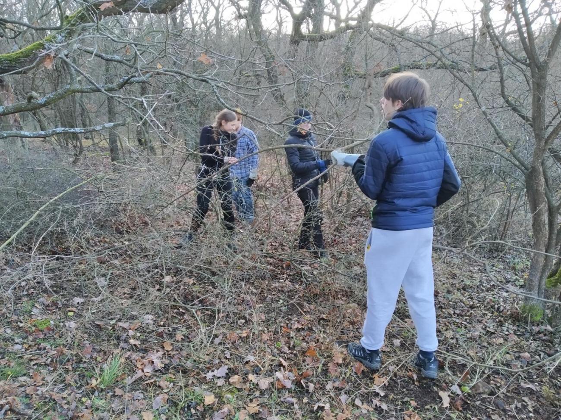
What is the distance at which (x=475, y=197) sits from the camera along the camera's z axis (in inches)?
225

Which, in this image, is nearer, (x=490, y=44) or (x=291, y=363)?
(x=291, y=363)

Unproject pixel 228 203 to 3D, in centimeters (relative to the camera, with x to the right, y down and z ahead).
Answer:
(-59, -7, 420)

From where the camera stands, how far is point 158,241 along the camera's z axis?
4016 mm

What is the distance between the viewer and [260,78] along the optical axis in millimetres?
8891

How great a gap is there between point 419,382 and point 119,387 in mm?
2084

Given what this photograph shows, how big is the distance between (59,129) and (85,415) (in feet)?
8.34

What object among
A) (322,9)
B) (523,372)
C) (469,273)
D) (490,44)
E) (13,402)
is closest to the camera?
(13,402)

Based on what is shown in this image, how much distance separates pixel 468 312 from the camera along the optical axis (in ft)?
12.0

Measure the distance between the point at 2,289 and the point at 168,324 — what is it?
5.20 feet

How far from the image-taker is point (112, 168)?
532 cm

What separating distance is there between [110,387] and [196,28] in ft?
29.2

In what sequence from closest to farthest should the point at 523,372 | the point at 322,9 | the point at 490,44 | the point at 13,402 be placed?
the point at 13,402 → the point at 523,372 → the point at 490,44 → the point at 322,9

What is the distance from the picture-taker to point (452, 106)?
6426 millimetres

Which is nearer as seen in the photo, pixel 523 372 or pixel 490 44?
pixel 523 372

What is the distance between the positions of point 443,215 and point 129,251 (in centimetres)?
379

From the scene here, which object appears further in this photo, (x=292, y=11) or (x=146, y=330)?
(x=292, y=11)

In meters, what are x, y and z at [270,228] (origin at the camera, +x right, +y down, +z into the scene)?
(-0.11, 0.21, 4.27)

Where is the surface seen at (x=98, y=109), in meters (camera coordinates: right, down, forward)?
(-5.12, -2.82, 10.41)

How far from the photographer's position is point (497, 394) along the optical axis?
101 inches

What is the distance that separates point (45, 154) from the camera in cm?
612

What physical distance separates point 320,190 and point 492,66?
254 cm

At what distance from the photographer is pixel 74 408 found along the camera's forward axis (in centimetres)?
225
